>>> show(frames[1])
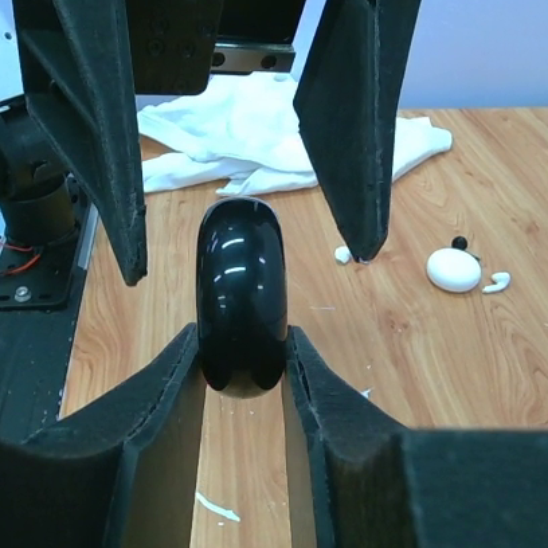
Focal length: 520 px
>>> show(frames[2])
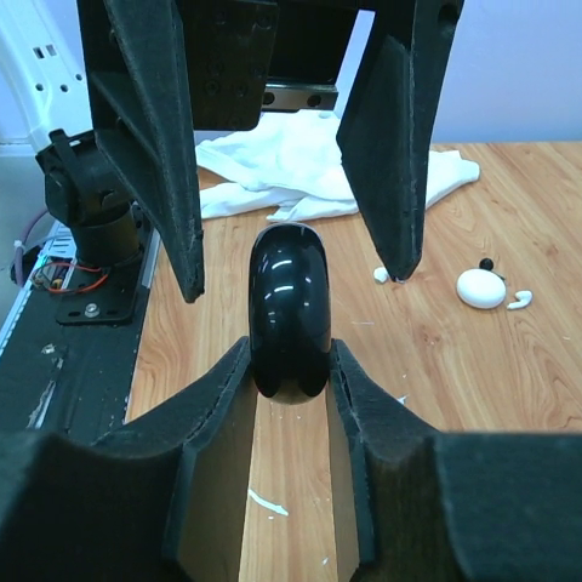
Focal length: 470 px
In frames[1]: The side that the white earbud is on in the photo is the right.
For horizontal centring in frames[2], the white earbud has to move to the left.
